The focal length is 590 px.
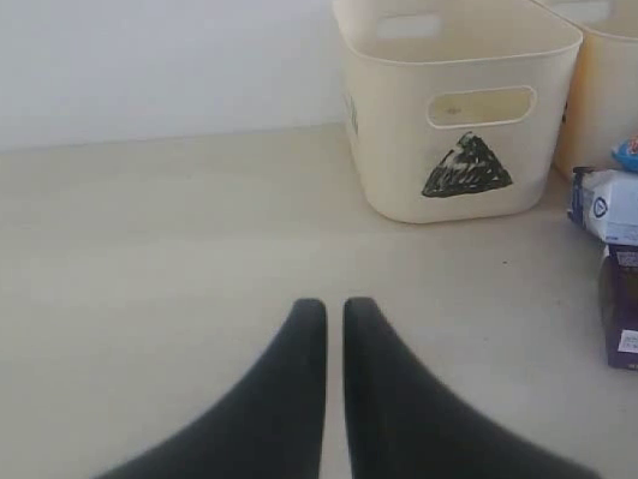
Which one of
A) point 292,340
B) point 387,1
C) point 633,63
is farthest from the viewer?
point 387,1

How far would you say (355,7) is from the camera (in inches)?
23.23

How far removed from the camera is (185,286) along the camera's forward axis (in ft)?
1.456

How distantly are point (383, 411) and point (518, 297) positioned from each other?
36.1cm

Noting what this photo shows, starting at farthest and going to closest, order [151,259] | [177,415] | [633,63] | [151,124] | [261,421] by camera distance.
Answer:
[151,124] → [151,259] → [633,63] → [177,415] → [261,421]

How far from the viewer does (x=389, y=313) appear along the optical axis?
15.94 inches

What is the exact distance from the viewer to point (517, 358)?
1.198ft

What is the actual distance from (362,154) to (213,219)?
0.143m

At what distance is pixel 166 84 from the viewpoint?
0.640 metres

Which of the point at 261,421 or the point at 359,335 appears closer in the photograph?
the point at 261,421

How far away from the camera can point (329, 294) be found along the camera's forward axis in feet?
1.397

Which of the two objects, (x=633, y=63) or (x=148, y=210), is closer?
(x=633, y=63)

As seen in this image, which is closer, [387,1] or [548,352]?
[548,352]

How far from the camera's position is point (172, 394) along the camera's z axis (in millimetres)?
360

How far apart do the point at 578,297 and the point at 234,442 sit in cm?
39.0

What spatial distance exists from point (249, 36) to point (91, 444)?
43.3 cm

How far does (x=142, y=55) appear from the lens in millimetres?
619

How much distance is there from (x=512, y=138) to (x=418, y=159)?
0.234 feet

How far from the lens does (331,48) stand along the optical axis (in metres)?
0.631

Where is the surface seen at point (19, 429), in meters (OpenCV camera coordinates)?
(-0.167, 0.106, 0.347)

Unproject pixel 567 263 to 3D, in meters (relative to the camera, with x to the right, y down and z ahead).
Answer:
(0.185, 0.018, 0.438)

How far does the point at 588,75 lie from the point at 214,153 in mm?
371

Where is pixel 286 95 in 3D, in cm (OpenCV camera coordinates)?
(-3.7, -16.2, 65.9)
